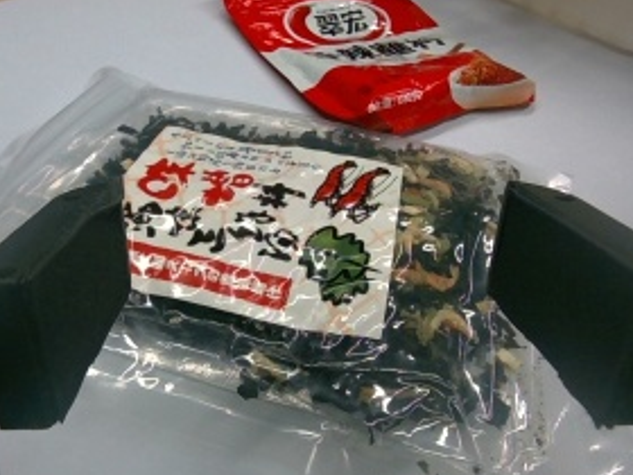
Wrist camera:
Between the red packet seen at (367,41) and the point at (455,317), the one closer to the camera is the point at (455,317).
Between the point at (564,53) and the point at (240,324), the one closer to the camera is the point at (240,324).
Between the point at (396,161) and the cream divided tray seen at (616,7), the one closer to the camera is the point at (396,161).
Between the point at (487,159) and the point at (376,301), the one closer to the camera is the point at (376,301).
